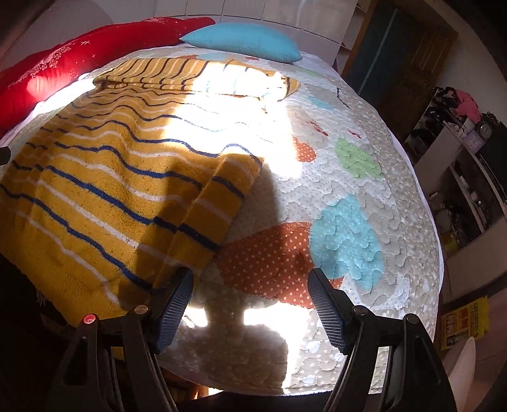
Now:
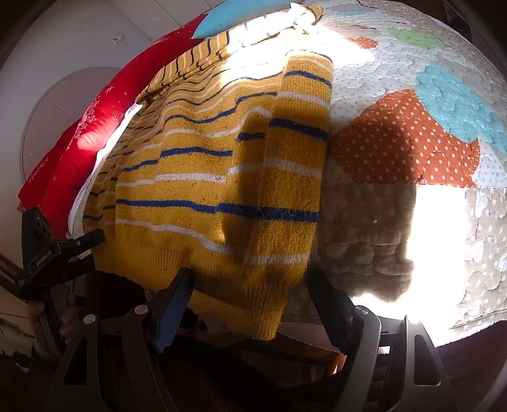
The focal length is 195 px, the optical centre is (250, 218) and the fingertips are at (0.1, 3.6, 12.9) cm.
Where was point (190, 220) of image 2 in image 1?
[96, 260]
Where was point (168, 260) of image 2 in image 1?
[70, 285]
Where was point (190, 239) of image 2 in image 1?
[93, 277]
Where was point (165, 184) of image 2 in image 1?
[84, 220]
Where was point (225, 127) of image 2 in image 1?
[147, 189]
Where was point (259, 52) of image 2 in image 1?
[215, 109]
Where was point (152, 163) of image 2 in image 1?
[77, 183]
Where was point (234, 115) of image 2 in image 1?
[159, 181]
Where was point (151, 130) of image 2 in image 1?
[88, 135]
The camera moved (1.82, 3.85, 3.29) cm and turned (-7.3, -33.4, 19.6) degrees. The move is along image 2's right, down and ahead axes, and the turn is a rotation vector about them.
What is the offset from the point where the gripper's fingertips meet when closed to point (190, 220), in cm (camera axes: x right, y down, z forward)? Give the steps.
In image 1: (96, 260)
Lens distortion: too large to triangulate
Depth by eye ≈ 12.7 cm
Right of the camera = (x − centre x) × depth ÷ focal length = (190 − 250) × 12.7 ÷ 195 = -3.9 cm
Down from the camera = (y − centre y) × depth ÷ focal length = (220 − 218) × 12.7 ÷ 195 = 0.1 cm
Offset = (right, down, depth) − fingertips = (-3.9, 0.1, 12.7) − (0.1, 3.6, 12.9) = (-4.0, -3.5, -0.2) cm
Would the fingertips close on that exact spot? no
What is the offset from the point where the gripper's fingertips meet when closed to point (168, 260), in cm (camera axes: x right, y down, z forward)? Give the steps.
In image 1: (70, 285)
Lens distortion: too large to triangulate
Depth by eye ≈ 13.0 cm
Right of the camera ≈ -5.9 cm
Down from the camera ≈ 3.1 cm
Offset = (right, down, depth) − fingertips = (-5.9, 3.1, 13.0) − (0.1, 3.6, 12.9) = (-6.0, -0.5, 0.1) cm
Would the fingertips close on that exact spot? no
